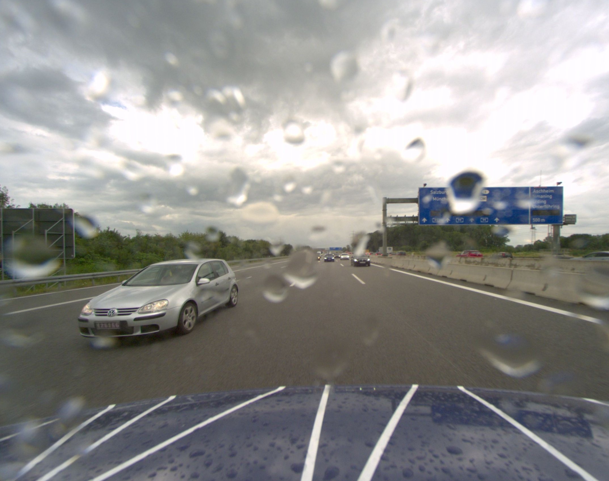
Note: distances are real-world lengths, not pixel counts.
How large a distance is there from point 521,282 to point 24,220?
84.7 feet

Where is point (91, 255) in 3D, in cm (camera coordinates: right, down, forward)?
(-2315, 182, 3064)

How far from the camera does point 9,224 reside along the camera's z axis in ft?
56.7

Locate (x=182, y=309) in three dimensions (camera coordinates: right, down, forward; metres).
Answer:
(-2.34, 1.34, 5.19)

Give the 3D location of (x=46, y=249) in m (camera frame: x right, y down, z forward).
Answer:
(-15.40, 0.62, 17.14)

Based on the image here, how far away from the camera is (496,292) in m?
8.98

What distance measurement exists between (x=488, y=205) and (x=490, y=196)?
127cm

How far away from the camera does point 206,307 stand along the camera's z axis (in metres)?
6.14

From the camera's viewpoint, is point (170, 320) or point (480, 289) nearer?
point (170, 320)

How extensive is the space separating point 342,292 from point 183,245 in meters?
46.5

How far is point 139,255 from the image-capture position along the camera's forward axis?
126 feet

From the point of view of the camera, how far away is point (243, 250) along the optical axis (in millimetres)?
82076

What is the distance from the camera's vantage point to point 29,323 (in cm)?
764

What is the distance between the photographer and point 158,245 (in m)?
43.5

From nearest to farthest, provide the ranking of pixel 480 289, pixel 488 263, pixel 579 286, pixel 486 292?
1. pixel 579 286
2. pixel 486 292
3. pixel 480 289
4. pixel 488 263

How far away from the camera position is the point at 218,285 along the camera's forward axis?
6.87m

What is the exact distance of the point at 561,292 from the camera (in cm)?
656

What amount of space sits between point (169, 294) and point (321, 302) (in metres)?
4.55

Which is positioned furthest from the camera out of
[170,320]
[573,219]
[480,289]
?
[573,219]

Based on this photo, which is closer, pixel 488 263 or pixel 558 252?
pixel 488 263

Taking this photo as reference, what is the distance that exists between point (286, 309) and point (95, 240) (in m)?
42.7

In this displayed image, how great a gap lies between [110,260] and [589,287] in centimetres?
4093

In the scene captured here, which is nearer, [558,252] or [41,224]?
[41,224]
